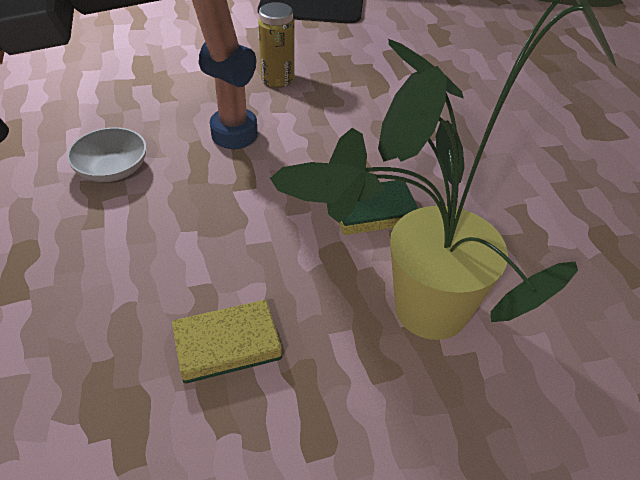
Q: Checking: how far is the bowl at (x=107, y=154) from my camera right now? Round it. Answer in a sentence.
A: The distance from the camera to the bowl at (x=107, y=154) comes out to 94 centimeters.
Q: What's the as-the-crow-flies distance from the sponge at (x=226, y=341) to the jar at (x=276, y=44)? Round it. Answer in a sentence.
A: Between the sponge at (x=226, y=341) and the jar at (x=276, y=44), the distance is 56 centimeters.
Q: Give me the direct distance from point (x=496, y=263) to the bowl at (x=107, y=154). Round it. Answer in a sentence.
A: The direct distance between point (x=496, y=263) and the bowl at (x=107, y=154) works out to 62 centimeters.
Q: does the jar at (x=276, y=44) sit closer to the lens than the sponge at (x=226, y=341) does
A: No
